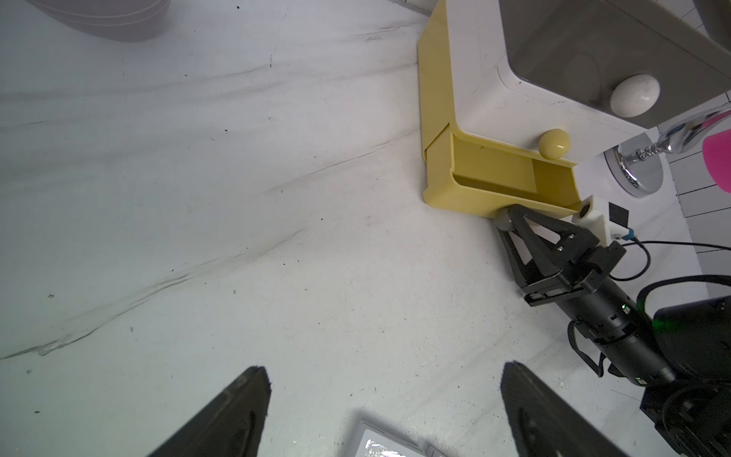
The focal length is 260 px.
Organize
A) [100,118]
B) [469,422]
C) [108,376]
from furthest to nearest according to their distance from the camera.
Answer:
[469,422] → [100,118] → [108,376]

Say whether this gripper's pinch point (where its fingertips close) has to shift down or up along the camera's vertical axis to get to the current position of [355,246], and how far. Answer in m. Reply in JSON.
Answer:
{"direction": "up", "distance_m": 0.034}

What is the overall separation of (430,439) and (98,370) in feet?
0.926

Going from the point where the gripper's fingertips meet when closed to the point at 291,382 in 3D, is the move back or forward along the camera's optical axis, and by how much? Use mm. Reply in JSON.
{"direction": "forward", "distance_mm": 129}

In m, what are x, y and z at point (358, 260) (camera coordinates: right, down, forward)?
(-0.019, 0.030, 0.272)

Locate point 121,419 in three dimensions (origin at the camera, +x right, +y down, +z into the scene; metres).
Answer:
(-0.181, 0.125, 0.181)

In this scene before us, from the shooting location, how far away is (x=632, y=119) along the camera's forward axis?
0.792 feet

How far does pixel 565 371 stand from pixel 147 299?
47.3 centimetres

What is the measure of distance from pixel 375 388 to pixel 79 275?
253 millimetres

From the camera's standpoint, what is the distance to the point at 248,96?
0.268 meters

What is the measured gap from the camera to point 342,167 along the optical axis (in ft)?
0.950

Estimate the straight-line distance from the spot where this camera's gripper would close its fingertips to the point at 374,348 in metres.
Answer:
0.173

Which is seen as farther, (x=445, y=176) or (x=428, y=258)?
(x=428, y=258)

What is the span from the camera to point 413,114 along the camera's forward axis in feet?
1.140

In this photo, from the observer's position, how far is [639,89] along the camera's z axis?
198mm

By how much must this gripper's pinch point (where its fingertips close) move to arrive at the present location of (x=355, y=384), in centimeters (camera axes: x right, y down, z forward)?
(-2.1, 8.7, 14.8)

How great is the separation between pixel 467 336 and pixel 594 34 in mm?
274

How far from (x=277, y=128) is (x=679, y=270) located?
2.553 ft

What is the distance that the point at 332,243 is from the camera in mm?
266

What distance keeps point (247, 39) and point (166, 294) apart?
258mm

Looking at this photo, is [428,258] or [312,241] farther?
[428,258]

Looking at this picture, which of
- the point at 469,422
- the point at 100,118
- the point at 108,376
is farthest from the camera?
the point at 469,422

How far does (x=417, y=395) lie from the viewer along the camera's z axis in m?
0.262

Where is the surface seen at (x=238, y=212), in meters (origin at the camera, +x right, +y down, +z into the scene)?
(-0.129, -0.015, 0.239)

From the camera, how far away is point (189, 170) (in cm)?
23.2

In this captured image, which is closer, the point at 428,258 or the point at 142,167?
the point at 142,167

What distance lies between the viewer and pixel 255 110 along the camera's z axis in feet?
0.877
